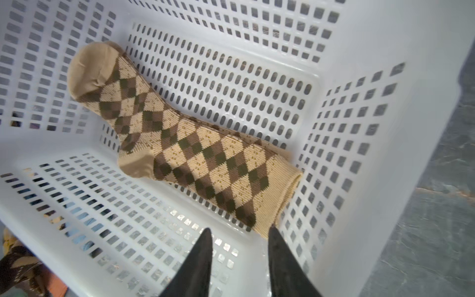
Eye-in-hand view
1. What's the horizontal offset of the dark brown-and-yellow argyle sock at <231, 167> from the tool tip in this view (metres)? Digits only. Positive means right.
-0.009
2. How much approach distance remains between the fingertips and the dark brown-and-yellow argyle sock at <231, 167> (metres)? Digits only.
0.087
